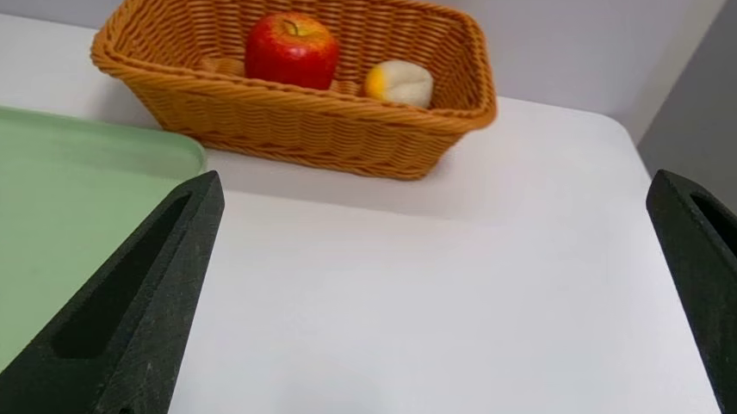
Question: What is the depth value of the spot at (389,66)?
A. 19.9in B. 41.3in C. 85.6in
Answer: A

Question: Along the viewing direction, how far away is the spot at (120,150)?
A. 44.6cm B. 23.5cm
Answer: A

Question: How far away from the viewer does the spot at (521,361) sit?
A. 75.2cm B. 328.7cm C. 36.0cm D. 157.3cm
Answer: C

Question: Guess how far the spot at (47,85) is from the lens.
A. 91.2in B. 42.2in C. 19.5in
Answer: C

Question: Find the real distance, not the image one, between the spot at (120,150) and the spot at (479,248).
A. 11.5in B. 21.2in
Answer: A

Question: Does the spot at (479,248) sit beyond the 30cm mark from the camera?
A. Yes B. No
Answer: A

